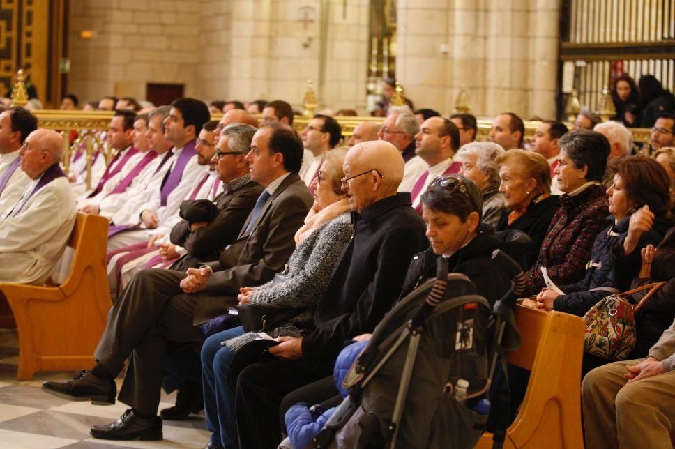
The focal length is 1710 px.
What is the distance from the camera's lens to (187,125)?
1222cm

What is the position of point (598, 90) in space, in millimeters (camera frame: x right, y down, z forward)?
(3195, -1634, 20947)

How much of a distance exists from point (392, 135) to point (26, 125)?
2.54 metres

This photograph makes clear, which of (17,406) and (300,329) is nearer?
(300,329)

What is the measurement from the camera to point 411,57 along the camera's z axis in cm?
2199

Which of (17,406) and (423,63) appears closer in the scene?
(17,406)

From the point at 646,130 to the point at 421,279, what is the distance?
10.1 meters

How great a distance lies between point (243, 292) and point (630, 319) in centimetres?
185

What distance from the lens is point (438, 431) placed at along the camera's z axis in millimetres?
5345

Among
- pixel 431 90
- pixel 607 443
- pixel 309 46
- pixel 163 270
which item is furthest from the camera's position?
pixel 309 46

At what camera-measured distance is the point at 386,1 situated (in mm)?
27889

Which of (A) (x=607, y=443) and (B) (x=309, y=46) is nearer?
(A) (x=607, y=443)

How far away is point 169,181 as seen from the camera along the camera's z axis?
12095 millimetres

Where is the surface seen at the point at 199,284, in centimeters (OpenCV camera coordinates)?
(-66, 29, 825)

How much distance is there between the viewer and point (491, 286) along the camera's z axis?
19.2 ft

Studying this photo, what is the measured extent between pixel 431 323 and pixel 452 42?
16819 mm

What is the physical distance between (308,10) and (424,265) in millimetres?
20284

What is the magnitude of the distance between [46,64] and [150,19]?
284 cm

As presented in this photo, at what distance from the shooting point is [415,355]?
208 inches

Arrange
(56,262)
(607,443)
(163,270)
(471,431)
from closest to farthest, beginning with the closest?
(471,431) < (607,443) < (163,270) < (56,262)

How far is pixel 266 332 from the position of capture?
724 cm

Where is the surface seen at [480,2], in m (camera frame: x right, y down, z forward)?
(1.79, -2.77, 21.39)

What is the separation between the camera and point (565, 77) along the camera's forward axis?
2113 centimetres
